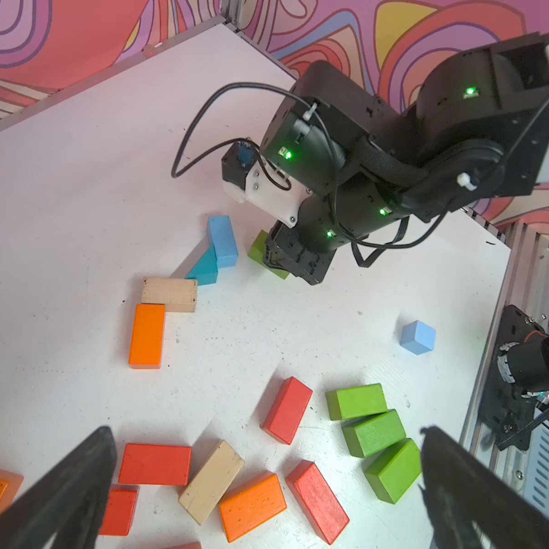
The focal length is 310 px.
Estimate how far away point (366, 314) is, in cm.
42.7
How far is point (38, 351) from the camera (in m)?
0.311
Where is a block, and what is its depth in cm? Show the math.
Location: (199, 498)
Endpoints: (197, 472), (225, 492)
Span in the image = √((225 - 197)² + (492 - 472)²) = 34 px
Physical span ≈ 3.0 cm
Depth = focal length · physical span / span in the image = 310 · 3.0 / 34 = 27.4 cm
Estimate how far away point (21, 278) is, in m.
0.337
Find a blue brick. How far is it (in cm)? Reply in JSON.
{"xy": [419, 336], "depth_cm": 40.0}
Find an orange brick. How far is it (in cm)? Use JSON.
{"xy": [254, 502], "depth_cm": 28.2}
